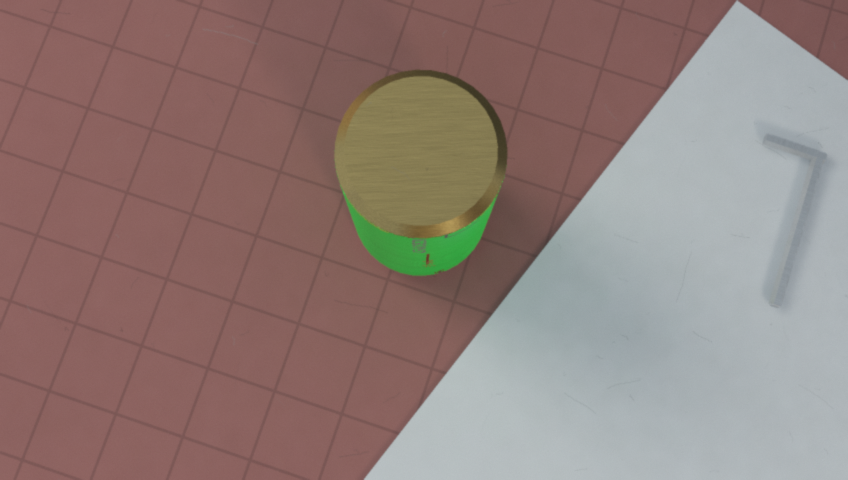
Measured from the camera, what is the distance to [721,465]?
0.472 m

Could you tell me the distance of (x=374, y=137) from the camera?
1.224 ft

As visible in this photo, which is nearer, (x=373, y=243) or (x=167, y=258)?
(x=373, y=243)

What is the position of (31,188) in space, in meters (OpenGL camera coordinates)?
(-0.196, 0.026, -0.493)

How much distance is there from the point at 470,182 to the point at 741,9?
0.734 ft

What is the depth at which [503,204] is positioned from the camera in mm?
494

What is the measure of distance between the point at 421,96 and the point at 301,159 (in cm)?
13.6

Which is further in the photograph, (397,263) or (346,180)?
(397,263)

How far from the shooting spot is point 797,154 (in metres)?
0.493

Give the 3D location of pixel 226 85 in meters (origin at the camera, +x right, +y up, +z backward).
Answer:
(-0.100, 0.079, -0.503)

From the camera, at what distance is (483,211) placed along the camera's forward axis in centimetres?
37.3

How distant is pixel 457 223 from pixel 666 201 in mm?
164

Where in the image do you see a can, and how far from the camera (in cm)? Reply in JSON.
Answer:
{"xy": [420, 169], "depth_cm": 37.1}

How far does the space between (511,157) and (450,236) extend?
12.9cm

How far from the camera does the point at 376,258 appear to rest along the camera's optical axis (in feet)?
1.571

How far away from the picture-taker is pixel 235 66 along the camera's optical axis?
1.654ft

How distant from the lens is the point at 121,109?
500 mm

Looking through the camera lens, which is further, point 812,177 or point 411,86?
point 812,177
